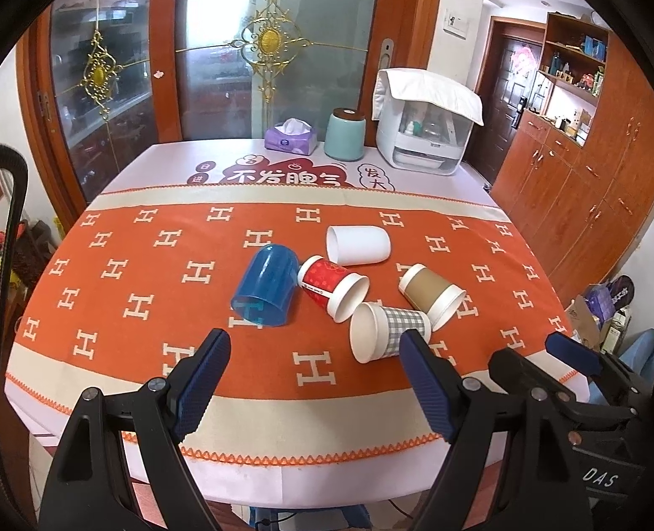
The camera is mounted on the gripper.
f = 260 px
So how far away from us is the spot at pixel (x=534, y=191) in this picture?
1661 mm
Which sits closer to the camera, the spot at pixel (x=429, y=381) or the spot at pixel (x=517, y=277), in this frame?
the spot at pixel (x=429, y=381)
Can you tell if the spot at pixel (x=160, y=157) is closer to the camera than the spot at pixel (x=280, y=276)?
no
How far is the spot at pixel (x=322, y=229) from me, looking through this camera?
495 mm
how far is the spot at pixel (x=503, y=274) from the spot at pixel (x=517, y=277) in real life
49 mm
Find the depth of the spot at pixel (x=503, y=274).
478 mm
